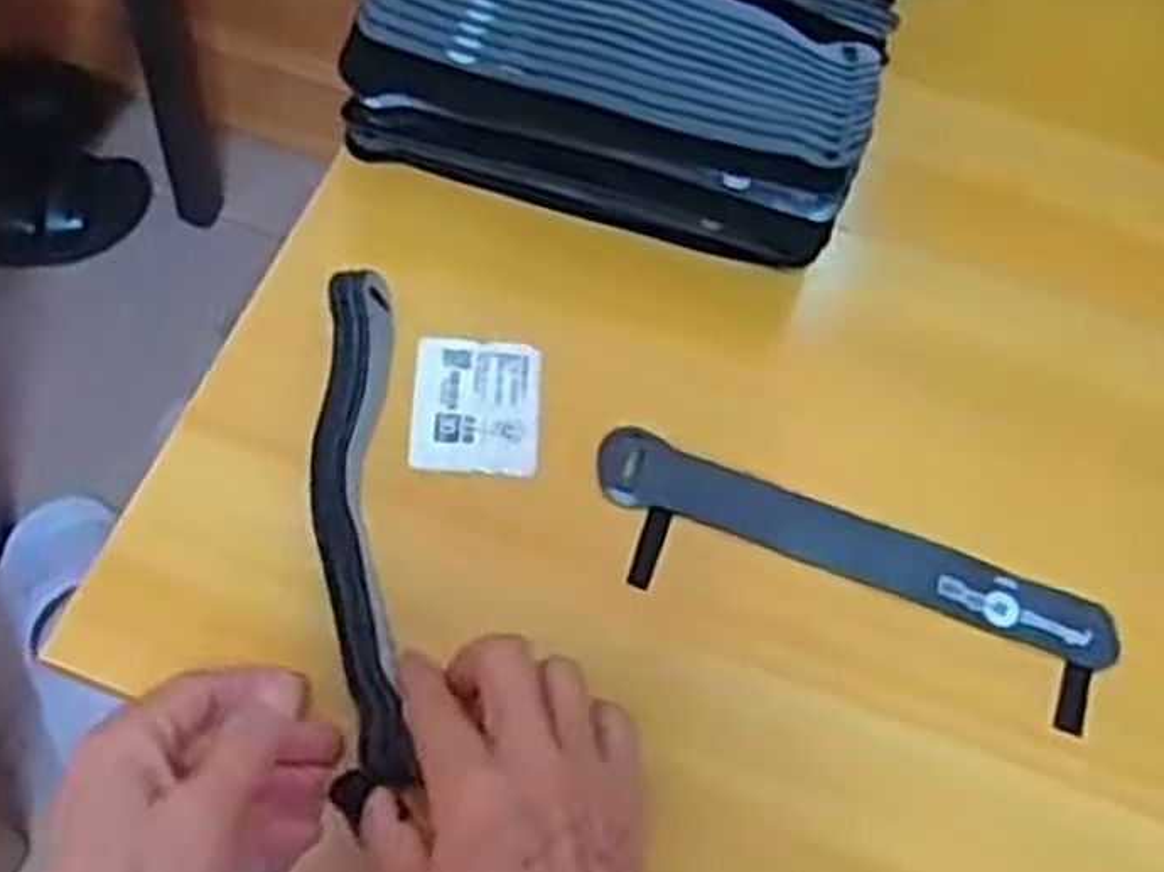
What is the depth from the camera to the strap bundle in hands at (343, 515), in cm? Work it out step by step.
Edges: (343, 270), (375, 791)
Real span across the line of sight ≈ 18.7 cm
Span in the image = √((375 - 343)² + (791 - 270)²) = 522 px
Focal length ≈ 1310 px
Distance = focal length · real span / span in the image = 1310 · 18.7 / 522 = 46.9 cm
